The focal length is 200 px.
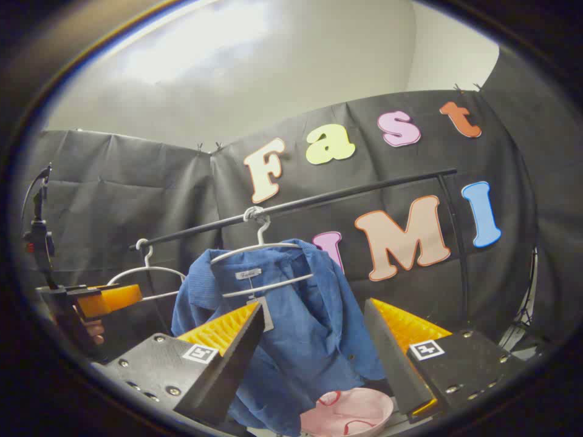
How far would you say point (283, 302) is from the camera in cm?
38.9

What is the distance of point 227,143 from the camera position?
123.9 cm

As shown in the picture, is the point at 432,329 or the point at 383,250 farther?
the point at 383,250

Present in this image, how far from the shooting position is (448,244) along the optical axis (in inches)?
22.67

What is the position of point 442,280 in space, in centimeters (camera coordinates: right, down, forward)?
(59.8, 28.4, 56.6)

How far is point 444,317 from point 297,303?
2.204ft

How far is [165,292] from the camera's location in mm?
727

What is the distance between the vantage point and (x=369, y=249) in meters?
0.707

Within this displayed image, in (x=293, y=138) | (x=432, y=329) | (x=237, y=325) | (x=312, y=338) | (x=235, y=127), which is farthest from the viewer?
(x=235, y=127)

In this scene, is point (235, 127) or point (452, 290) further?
point (235, 127)

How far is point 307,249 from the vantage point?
430mm

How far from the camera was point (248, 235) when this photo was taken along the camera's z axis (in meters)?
0.947

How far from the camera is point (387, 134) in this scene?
0.752m

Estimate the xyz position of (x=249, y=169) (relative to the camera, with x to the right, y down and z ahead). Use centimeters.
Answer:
(-23.6, -30.4, 102.1)

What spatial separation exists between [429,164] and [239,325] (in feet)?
2.925

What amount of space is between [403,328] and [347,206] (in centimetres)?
71.6

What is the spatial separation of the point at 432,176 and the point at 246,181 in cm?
87.1

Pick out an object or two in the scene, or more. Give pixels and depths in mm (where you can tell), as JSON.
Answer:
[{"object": "shirt", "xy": [305, 328], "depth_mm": 373}, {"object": "pink hamper", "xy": [348, 413]}, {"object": "empty hanger", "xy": [147, 273]}]
